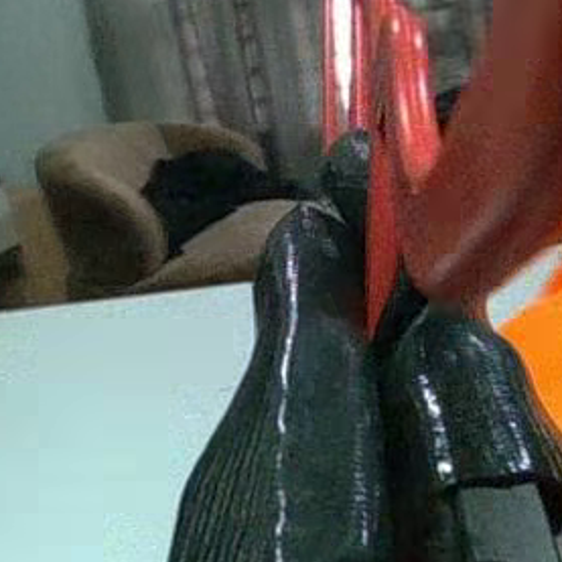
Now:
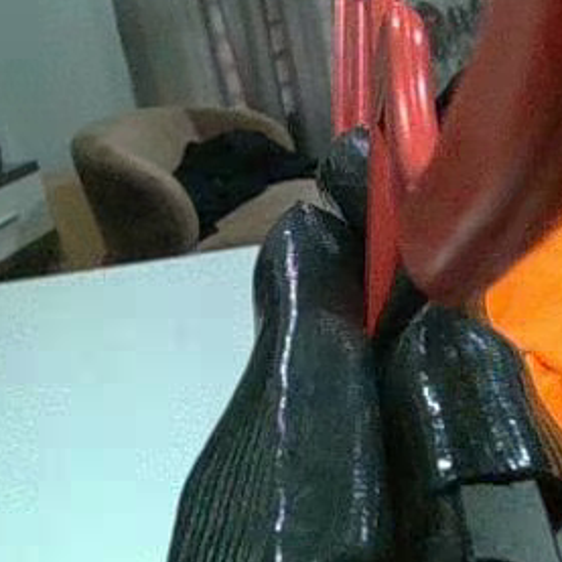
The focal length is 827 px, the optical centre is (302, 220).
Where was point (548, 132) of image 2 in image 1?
on the gripper
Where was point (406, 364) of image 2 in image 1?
on the gripper
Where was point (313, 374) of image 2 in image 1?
on the gripper
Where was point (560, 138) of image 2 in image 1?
on the gripper
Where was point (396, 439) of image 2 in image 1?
on the gripper
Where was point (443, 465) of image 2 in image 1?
on the gripper
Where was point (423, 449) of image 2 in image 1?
on the gripper
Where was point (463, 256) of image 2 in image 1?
on the gripper
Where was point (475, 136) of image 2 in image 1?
on the gripper
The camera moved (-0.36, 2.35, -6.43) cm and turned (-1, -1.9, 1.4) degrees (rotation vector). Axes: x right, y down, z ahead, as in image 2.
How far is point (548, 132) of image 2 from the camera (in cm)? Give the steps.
In image 1: it moves with the camera, so can't triangulate
Estimated depth ≈ 6.2 cm
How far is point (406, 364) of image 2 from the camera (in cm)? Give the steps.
In image 1: it moves with the camera, so can't triangulate
Estimated depth ≈ 7.1 cm
